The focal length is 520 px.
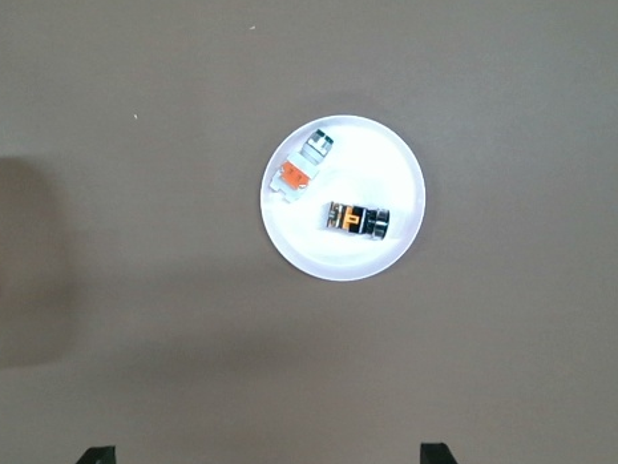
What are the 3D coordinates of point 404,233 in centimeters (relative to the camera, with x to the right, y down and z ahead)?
(10.9, 0.2, 59.0)

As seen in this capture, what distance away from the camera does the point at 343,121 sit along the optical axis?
581mm

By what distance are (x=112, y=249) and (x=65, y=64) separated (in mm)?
219

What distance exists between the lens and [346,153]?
1.948 feet

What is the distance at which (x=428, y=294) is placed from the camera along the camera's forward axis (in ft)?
1.973

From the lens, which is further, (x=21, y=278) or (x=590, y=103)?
(x=21, y=278)

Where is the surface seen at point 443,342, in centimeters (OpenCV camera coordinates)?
(15.9, 13.1, 60.4)

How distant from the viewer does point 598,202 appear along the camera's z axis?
1.921 ft

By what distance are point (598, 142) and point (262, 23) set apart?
398mm

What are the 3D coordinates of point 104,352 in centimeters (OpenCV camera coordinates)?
(-25.4, 15.0, 62.3)

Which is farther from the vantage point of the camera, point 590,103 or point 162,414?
point 162,414

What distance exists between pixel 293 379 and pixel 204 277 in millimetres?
164

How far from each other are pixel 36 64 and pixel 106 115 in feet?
0.329

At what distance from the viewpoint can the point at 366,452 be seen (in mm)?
617

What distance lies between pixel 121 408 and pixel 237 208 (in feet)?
0.959

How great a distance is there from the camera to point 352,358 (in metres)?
0.610

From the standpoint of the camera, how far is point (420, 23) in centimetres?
58.1

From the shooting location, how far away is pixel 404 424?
24.13 inches

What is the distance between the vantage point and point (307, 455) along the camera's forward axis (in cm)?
62.1

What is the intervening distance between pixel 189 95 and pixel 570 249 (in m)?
0.472
